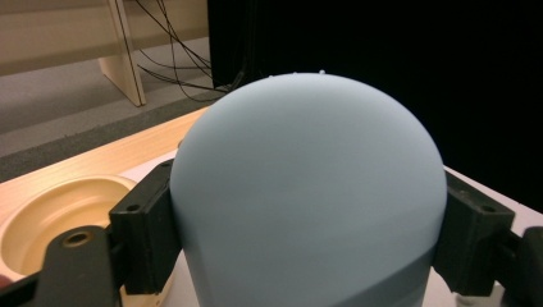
Prompt: How much distance separates the camera from the surface at column 323, row 182? A rough figure will do. Say it as you would aloud.
Response: seven centimetres

Prompt: What is the Euclidean distance between the surface at column 170, row 30 and the surface at column 323, row 182? A rough figure will do. Say it as you would aloud.
Response: one hundred seventy-three centimetres

Prompt: How much distance separates the camera from the surface at column 259, row 273? A rough figure will do. Say it as you would aloud.
Response: seven centimetres

Prompt: How far is the surface at column 259, row 273 to the surface at column 158, row 87? A rough figure will do. Say it as you would aloud.
Response: two hundred one centimetres

Prompt: Any idea how far the surface at column 62, row 166 is from the surface at column 149, row 54? A rough figure will do. Say it as you would aloud.
Response: two hundred seventeen centimetres

